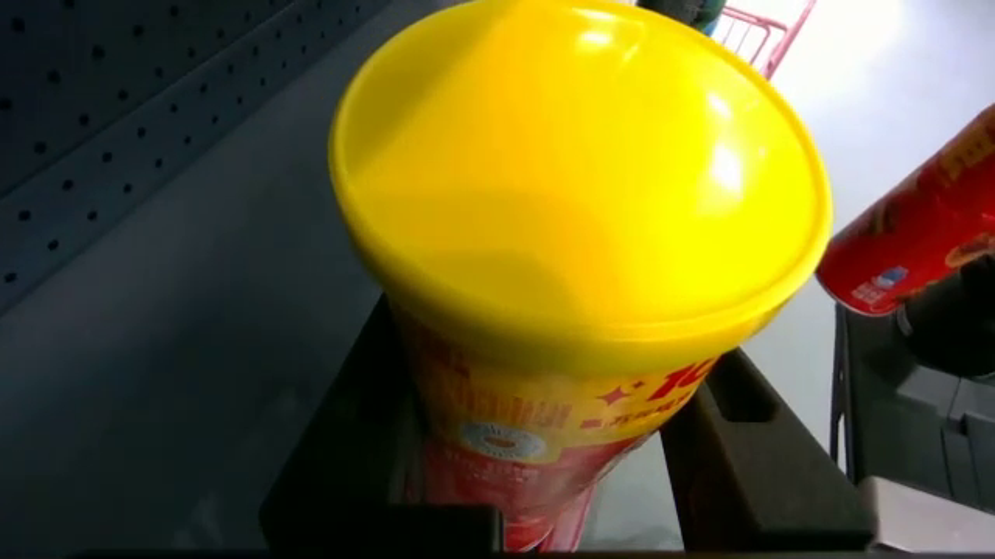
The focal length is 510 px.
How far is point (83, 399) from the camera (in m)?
0.25
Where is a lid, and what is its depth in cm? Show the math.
Position in the image: (582, 188)
Edges: (330, 148), (826, 185)
Size in pixels = √((826 − 330)² + (185 − 148)²) = 497 px
True size ≈ 6.5 cm
Distance from the camera = focal length × true size ÷ size in pixels = 510 × 6.5 ÷ 497 = 6.7 cm
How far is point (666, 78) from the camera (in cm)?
7.5
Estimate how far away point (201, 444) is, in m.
0.24
